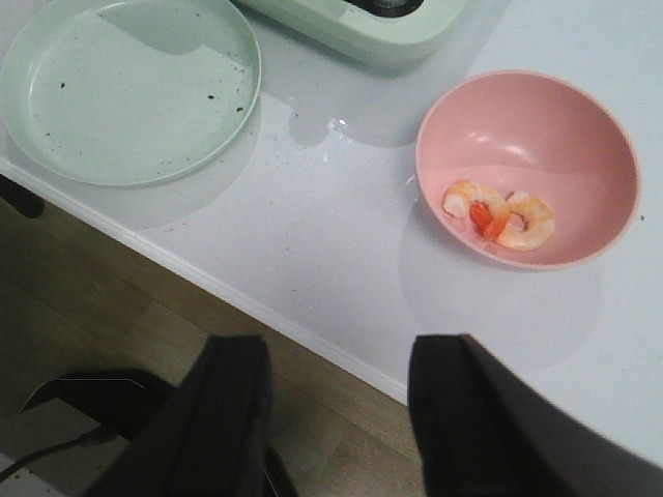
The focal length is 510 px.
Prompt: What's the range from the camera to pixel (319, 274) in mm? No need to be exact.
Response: 344

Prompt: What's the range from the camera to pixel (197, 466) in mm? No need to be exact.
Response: 72

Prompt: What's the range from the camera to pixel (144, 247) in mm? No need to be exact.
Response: 346

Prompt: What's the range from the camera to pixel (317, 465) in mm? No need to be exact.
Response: 1028

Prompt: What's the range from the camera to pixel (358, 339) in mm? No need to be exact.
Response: 330

